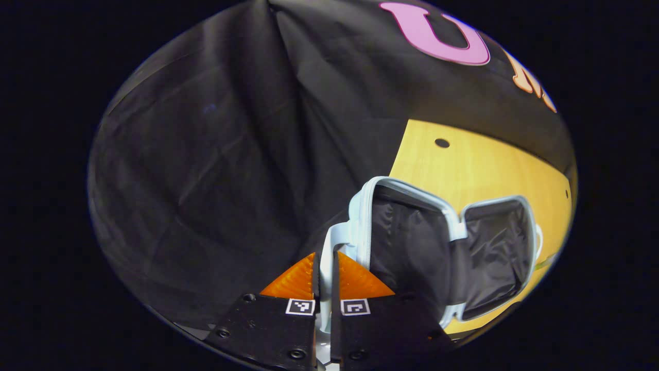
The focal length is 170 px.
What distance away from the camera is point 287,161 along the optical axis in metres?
0.616

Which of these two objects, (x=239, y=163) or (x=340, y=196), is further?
(x=340, y=196)

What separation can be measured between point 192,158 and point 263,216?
1.152ft

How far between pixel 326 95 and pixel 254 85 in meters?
0.319

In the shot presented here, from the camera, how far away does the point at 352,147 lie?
782 mm

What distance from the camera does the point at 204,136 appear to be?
1.039ft

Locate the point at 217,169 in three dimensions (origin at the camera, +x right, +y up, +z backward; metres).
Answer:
(-0.311, 0.057, -0.378)

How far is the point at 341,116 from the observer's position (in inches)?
26.32

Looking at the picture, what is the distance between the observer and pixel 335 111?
2.137ft

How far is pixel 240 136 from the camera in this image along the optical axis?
0.406 m

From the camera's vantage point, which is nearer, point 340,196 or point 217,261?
point 217,261

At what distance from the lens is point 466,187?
294 mm

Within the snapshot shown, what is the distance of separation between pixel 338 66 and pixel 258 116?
0.394 metres

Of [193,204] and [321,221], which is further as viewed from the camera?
[321,221]

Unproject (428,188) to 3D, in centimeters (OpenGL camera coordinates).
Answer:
(22.8, -0.2, -33.0)

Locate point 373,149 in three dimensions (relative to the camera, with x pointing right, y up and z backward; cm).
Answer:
(21.4, 21.6, -76.9)

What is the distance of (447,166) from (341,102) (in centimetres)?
51.7

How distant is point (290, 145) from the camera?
60.0cm

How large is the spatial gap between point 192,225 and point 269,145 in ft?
1.262

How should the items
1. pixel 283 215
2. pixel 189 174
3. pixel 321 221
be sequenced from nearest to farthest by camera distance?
pixel 189 174
pixel 283 215
pixel 321 221

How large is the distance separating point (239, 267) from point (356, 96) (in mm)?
922

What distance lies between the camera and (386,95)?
53.7 cm

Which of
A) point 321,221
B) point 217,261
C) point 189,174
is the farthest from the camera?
point 321,221
